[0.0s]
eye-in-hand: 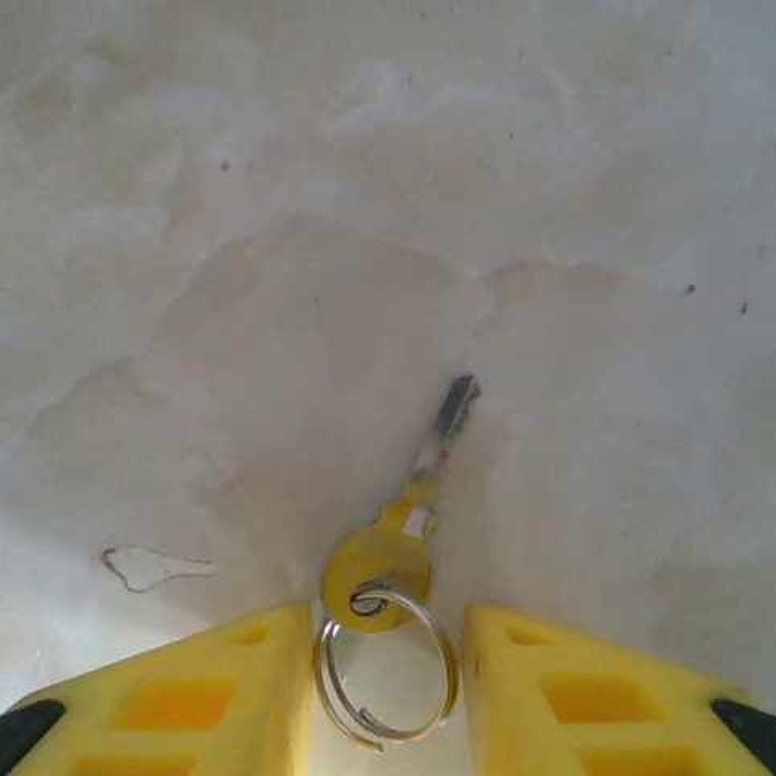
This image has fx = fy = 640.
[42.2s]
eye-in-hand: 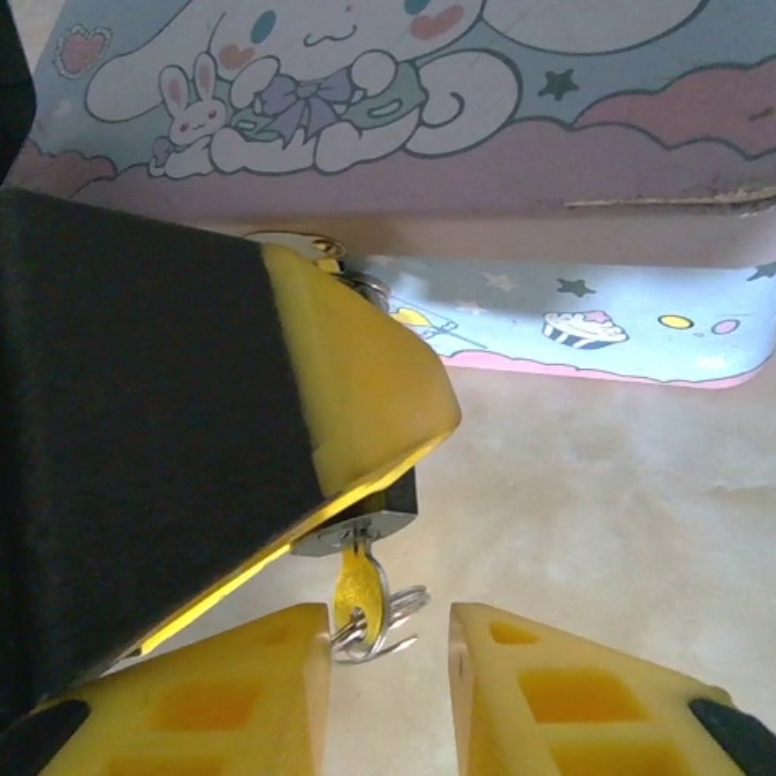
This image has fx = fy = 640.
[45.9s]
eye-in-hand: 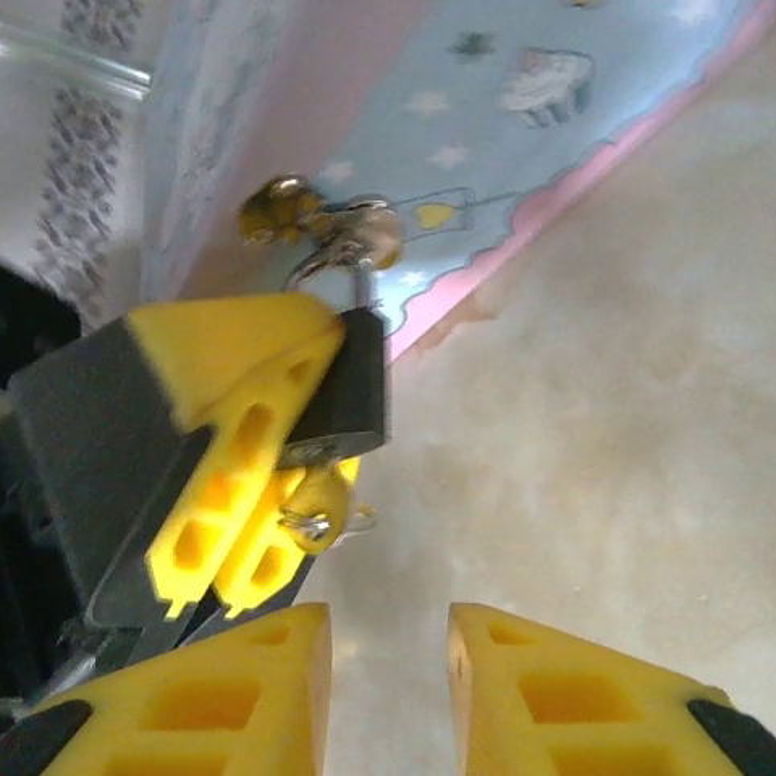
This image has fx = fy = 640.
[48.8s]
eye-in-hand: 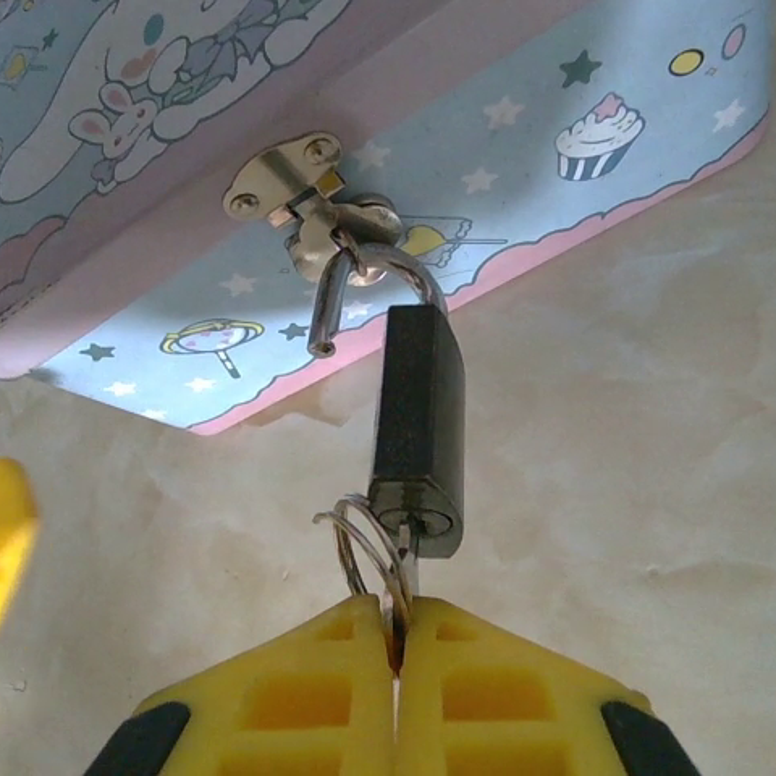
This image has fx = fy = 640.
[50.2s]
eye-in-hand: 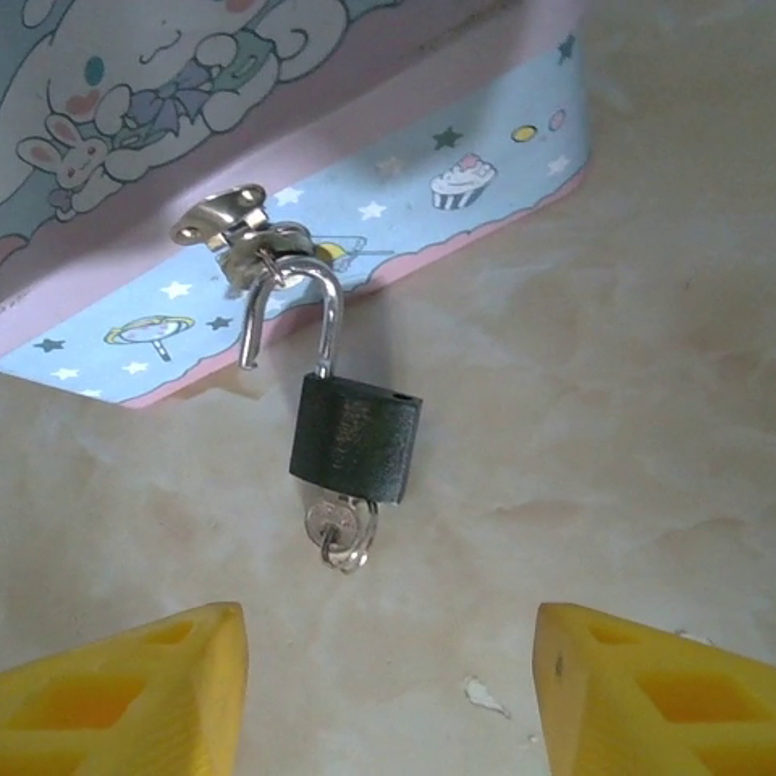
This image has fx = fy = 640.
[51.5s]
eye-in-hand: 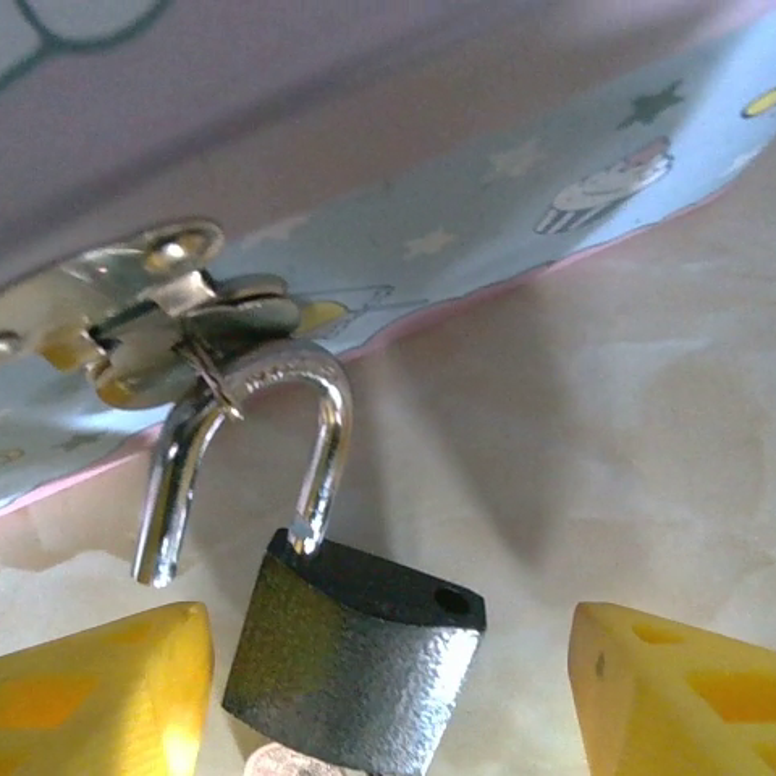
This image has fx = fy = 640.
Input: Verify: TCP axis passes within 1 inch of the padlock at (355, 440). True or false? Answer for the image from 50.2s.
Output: True
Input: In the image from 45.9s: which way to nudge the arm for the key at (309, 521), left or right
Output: Left
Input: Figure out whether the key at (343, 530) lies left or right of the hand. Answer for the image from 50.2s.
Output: Left
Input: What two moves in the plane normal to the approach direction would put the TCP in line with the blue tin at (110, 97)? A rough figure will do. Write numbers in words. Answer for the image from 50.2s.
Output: Left by two inches, up by three inches
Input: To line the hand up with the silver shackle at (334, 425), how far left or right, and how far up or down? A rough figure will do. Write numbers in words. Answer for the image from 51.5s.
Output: Left by zero inches, up by one inch
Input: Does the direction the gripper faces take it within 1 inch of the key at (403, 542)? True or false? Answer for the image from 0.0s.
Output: True
